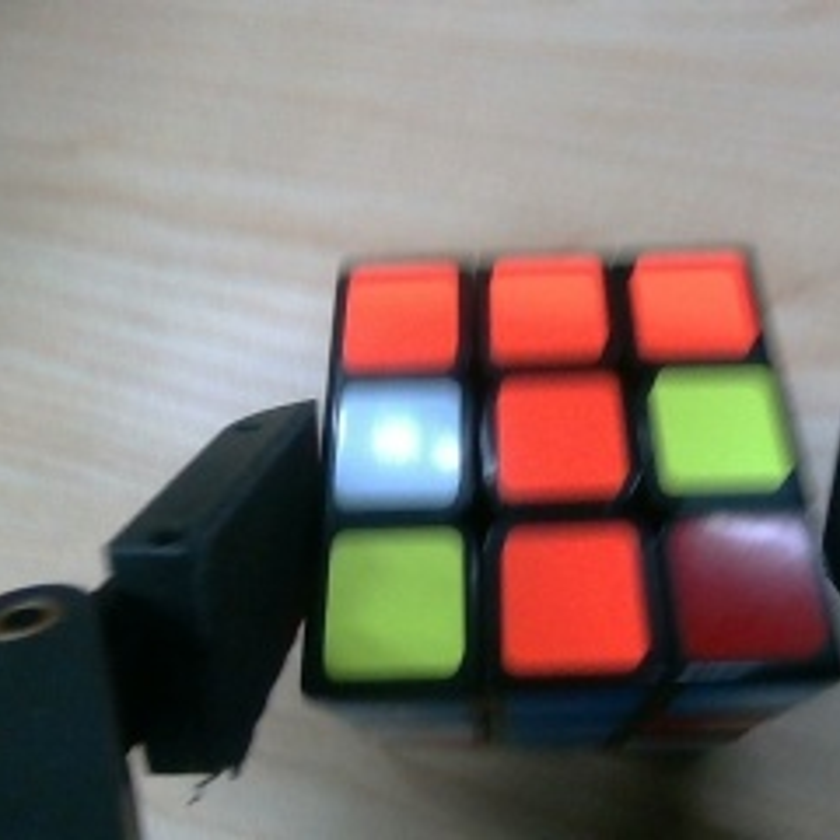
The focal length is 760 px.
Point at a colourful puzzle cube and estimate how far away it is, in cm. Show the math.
Position in the image: (568, 593)
Edges: (327, 497), (799, 497)
Span in the image = 799 - 327 = 472 px
Physical span ≈ 5.0 cm
Distance = focal length · physical span / span in the image = 760 · 5.0 / 472 = 8.1 cm
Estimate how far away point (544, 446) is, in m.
0.08
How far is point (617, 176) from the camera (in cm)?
18.7
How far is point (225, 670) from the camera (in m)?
0.07
